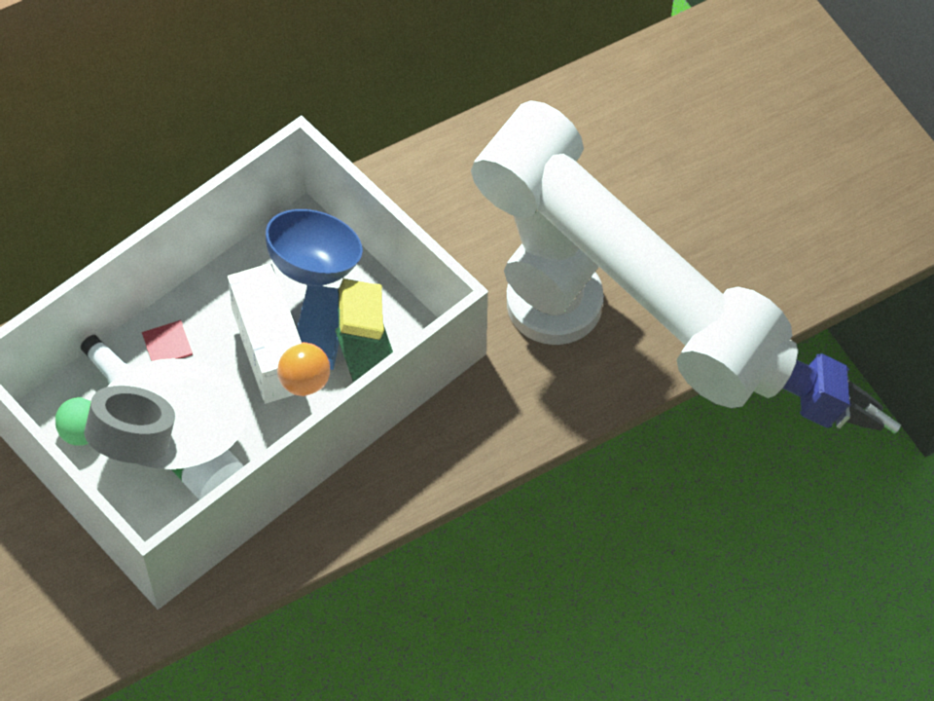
<question>Say how far the sponge at (360,310) is from the spot at (342,504). Answer in centimeters. Reply in plain English.</question>
<answer>The actual distance between the sponge at (360,310) and the spot at (342,504) is close to 27 centimetres.</answer>
<question>Estimate the real-world distance between the box at (320,320) and the bowl at (312,246). Answer in centimeters. Reply in plain English.</question>
<answer>Straight-line distance, the box at (320,320) to the bowl at (312,246): 11 centimetres.</answer>
<question>If you stretched a string from the spot at (145,168) straight to the spot at (349,324), how long would it be (centimeters)? Reply in plain English.</question>
<answer>Straight-line distance, the spot at (145,168) to the spot at (349,324): 74 centimetres.</answer>
<question>How far is the spot at (597,130) from where the picture was taken (centimeters)? Reply in plain English.</question>
<answer>Looking through the camera, the spot at (597,130) is about 349 centimetres away.</answer>
<question>In three-dimensional space, how far apart are the spot at (169,472) and the spot at (724,259) (centimeters)? Reply in plain English.</question>
<answer>The spot at (169,472) and the spot at (724,259) are 87 centimetres apart.</answer>
